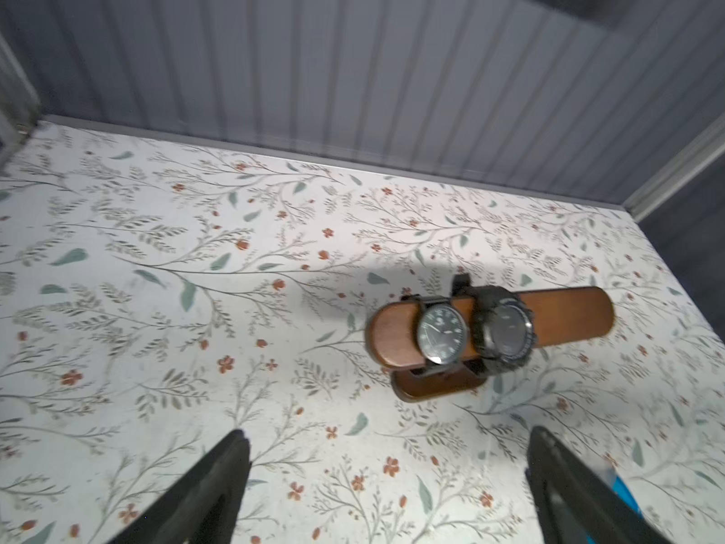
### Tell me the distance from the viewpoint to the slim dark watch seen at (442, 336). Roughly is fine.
213 mm

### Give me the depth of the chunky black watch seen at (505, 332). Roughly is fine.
218 mm

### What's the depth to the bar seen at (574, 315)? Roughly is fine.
264 mm

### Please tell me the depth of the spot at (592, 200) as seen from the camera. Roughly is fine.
713 mm

